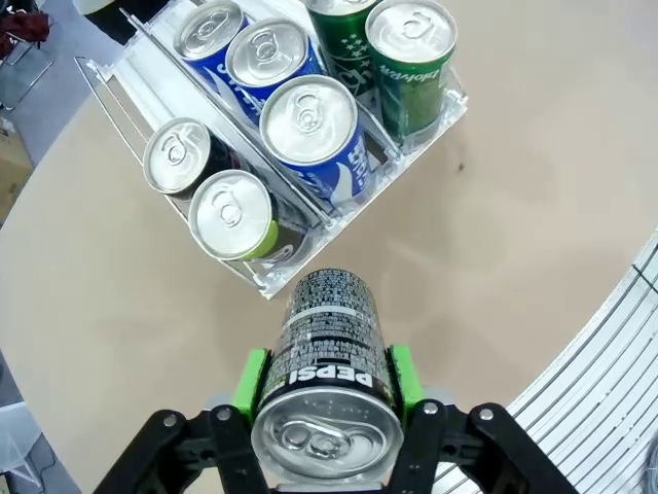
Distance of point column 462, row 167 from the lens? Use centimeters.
30.9 centimeters
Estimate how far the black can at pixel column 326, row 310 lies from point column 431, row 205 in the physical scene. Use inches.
7.8 inches
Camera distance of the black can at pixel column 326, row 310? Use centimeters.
14.6 centimeters
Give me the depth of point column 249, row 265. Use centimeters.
33.2 centimeters
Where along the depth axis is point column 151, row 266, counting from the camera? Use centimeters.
35.2 centimeters
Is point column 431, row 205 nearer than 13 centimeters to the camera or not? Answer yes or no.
no
